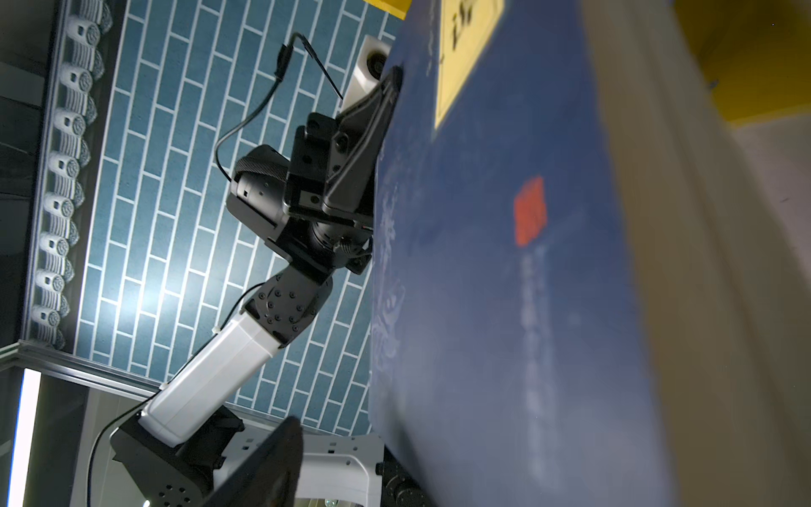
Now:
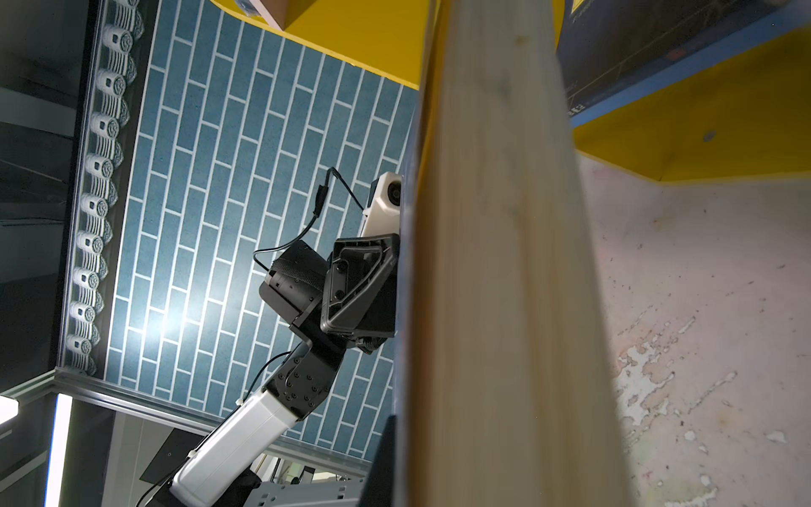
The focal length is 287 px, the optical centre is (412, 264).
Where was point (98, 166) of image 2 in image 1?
[68, 122]
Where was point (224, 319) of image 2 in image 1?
[206, 291]
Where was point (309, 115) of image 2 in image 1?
[300, 77]
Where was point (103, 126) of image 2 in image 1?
[74, 78]
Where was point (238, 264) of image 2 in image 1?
[222, 233]
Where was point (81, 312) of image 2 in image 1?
[49, 281]
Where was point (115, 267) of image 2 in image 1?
[87, 232]
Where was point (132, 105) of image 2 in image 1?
[107, 57]
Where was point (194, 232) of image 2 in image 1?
[175, 197]
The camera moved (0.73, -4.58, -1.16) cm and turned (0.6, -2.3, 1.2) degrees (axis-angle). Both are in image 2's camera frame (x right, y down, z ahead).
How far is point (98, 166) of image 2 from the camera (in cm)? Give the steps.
Same point in image 1: (68, 122)
Lens distortion: small, but non-square pixels can throw off triangulation
Estimated depth ≈ 59.6 cm
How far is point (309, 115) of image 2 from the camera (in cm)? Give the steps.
Same point in image 1: (300, 77)
Lens distortion: small, but non-square pixels can throw off triangulation
Estimated depth ≈ 58.6 cm
